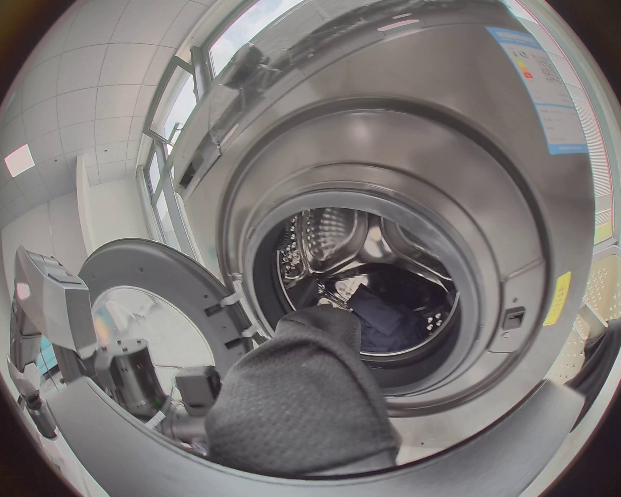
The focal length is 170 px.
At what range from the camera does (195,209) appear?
0.28 meters

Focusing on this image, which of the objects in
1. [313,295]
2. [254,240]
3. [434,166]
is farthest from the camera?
[313,295]

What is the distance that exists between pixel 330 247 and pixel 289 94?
418 millimetres

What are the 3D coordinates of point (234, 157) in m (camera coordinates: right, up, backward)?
(-0.094, 0.112, -0.180)

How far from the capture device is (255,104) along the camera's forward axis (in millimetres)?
137

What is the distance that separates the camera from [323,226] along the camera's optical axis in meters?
0.50

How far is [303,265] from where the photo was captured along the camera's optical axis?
0.57 meters

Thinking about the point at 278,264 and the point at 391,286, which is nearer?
the point at 278,264

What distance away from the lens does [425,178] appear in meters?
0.10

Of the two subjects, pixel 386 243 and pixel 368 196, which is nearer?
pixel 368 196

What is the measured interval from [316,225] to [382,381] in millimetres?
420

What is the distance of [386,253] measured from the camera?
1.330 ft

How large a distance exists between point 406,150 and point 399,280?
39.5 centimetres

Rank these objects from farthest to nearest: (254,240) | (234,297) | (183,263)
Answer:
(234,297)
(183,263)
(254,240)

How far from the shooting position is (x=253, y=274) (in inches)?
9.79

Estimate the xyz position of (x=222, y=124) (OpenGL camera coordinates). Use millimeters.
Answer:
(-111, 154, -165)

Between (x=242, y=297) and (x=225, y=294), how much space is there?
0.107 feet

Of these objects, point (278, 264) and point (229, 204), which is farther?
point (278, 264)

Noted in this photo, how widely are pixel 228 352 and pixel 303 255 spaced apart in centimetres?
36.6

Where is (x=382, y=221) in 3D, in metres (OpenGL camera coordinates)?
(0.171, 0.064, -0.386)

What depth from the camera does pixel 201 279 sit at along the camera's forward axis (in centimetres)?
25.6

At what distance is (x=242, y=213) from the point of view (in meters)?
0.22

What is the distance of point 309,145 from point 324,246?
38.9 cm
